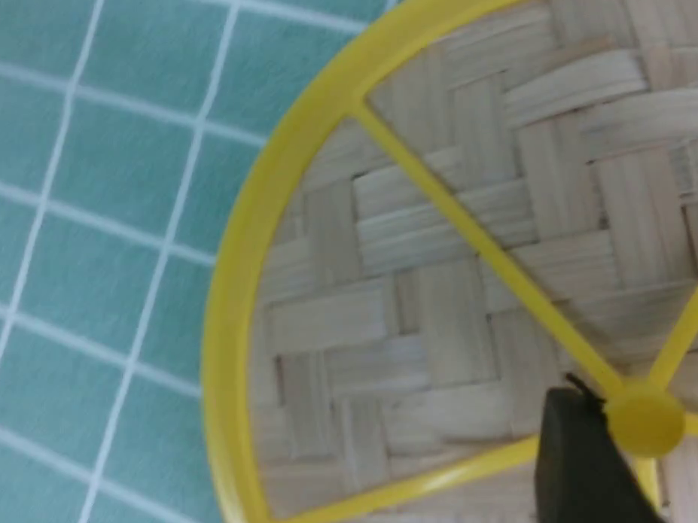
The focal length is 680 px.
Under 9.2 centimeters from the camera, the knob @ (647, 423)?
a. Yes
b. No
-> b. No
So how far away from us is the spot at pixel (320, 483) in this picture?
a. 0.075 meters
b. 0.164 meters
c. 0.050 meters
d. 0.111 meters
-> b. 0.164 meters
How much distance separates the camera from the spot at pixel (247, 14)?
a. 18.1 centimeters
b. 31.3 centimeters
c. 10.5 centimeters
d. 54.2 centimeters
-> a. 18.1 centimeters
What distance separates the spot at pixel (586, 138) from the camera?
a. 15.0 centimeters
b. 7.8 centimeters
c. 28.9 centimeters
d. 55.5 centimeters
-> a. 15.0 centimeters
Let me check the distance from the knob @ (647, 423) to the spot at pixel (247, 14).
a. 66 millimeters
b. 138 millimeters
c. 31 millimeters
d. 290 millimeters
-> b. 138 millimeters
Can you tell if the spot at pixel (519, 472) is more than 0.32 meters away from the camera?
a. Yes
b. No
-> b. No
